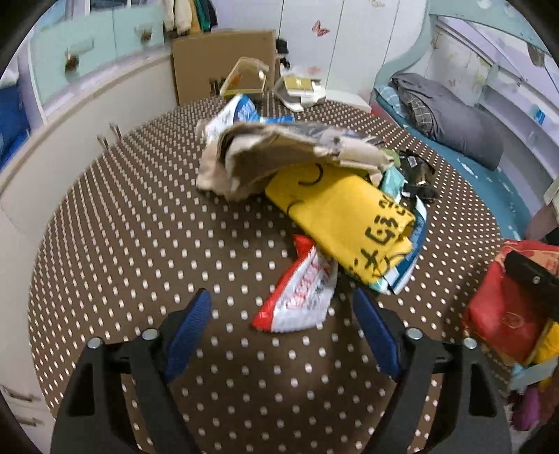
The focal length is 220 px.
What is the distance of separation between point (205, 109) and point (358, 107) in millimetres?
1305

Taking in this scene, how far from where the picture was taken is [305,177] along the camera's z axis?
13.0cm

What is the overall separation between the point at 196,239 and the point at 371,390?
0.493ft

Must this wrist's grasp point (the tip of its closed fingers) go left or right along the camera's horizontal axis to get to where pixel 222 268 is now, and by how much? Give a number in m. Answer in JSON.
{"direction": "left", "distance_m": 0.037}

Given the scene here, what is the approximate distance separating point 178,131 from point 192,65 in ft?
2.535

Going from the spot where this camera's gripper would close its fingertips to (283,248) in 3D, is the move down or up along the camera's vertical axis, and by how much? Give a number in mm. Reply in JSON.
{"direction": "up", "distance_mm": 25}

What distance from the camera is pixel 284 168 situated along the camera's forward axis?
0.454 feet

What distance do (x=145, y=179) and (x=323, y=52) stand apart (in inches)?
63.03

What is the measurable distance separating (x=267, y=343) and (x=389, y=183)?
16.5cm

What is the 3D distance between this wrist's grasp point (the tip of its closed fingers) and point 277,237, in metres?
0.037

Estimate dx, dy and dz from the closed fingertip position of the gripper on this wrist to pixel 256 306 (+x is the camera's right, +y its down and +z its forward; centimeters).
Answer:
(-1.5, 0.8, -1.0)

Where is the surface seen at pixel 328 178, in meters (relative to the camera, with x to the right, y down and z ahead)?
(0.028, -0.033, 0.123)

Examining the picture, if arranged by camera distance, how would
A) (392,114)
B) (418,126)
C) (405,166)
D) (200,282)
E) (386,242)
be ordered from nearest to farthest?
(386,242) → (200,282) → (405,166) → (418,126) → (392,114)

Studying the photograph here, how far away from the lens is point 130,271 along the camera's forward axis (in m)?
0.123

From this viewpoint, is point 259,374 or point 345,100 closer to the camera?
point 259,374

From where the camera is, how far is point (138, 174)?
18.1 centimetres

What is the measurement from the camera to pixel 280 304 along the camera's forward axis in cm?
11.3

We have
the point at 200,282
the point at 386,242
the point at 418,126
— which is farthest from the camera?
the point at 418,126

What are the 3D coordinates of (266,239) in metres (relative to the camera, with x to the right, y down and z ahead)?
(-0.011, 0.004, 0.148)

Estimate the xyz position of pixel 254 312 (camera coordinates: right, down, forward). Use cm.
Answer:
(-1.6, 4.6, 11.8)

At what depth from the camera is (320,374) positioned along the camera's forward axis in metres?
0.098

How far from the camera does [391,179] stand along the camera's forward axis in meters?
0.183

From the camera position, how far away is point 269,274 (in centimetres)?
13.3

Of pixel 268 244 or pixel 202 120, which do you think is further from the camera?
pixel 202 120

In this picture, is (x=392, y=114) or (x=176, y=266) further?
(x=392, y=114)

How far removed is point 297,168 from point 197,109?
0.820 feet

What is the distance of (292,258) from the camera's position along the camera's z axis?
0.141 metres
